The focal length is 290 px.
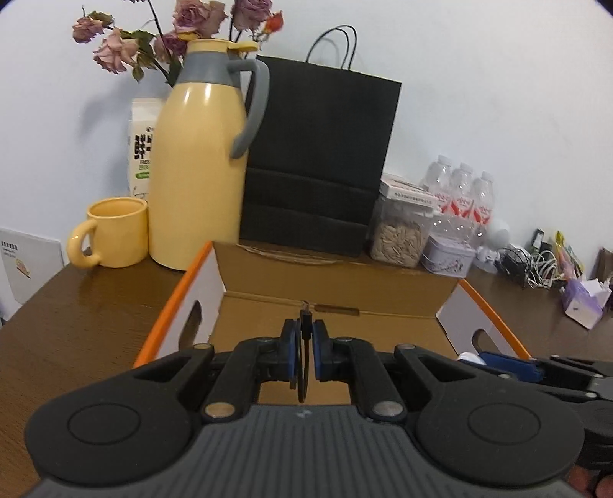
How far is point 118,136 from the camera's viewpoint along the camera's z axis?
517mm

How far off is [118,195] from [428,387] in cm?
73.0

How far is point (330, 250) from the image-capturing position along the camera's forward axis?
517 mm

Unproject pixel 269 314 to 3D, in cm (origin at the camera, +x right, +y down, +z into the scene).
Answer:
(-4.1, 6.7, 32.3)

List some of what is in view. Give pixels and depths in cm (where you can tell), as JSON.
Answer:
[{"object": "yellow thermos jug", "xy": [199, 161], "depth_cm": 31.3}, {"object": "black paper bag", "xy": [318, 165], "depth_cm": 46.3}, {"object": "small tin", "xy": [448, 257], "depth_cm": 51.0}, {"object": "yellow mug", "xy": [115, 230], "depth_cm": 31.6}, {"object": "thin black cable", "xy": [305, 320]}, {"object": "open cardboard box", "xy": [383, 291], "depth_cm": 34.9}]

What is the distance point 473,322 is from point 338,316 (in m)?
0.17

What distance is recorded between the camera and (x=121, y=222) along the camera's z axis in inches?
12.48

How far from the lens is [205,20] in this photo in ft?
0.90

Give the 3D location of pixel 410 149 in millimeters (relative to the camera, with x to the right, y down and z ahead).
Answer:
(226, -230, 555)

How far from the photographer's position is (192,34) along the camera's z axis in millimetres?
281

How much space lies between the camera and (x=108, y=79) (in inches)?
17.82

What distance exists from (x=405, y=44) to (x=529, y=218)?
56.7cm

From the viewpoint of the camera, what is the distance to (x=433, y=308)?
0.36 m

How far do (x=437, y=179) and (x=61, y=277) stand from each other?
0.70m

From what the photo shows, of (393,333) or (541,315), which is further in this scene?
(541,315)

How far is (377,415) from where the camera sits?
0.06 metres

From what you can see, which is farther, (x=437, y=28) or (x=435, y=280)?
(x=437, y=28)

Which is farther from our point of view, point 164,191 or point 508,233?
point 508,233
